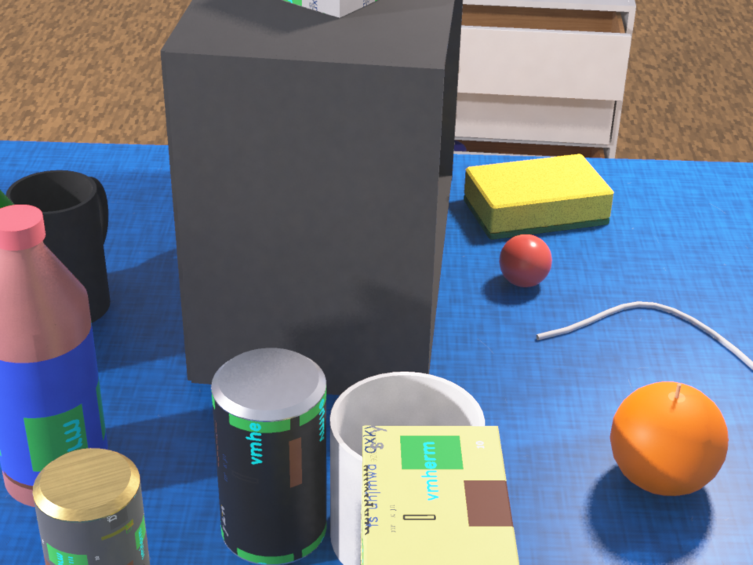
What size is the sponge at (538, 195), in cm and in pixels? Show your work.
Actual span ≈ 12.7 cm
Endpoints: (466, 204), (610, 188)
Apparent span = √((610 - 466)² + (204 - 188)²) = 145 px
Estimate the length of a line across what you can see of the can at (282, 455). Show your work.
Actual span ≈ 6.4 cm
Endpoints: (216, 456), (325, 455)
Apparent span = √((325 - 216)² + (456 - 455)²) = 109 px
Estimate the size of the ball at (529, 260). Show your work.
Actual span ≈ 4.2 cm
Endpoints: (499, 260), (551, 260)
Apparent span = 551 - 499 = 52 px
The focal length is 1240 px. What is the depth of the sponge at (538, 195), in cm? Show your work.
Distance = focal length × actual span / apparent span = 1240 × 12.7 / 145 = 108.6 cm
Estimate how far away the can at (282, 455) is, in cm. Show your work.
Distance = focal length × actual span / apparent span = 1240 × 6.4 / 109 = 72.8 cm
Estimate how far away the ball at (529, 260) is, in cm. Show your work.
Distance = focal length × actual span / apparent span = 1240 × 4.2 / 52 = 100.2 cm
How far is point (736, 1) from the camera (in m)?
4.183
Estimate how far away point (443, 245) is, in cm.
106.0
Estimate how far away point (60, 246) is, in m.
0.917
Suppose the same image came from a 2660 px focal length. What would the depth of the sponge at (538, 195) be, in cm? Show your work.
Distance = focal length × actual span / apparent span = 2660 × 12.7 / 145 = 233.0 cm
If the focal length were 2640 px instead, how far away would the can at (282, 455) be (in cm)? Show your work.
Distance = focal length × actual span / apparent span = 2640 × 6.4 / 109 = 155.0 cm
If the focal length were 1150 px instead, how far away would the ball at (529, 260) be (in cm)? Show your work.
Distance = focal length × actual span / apparent span = 1150 × 4.2 / 52 = 92.9 cm
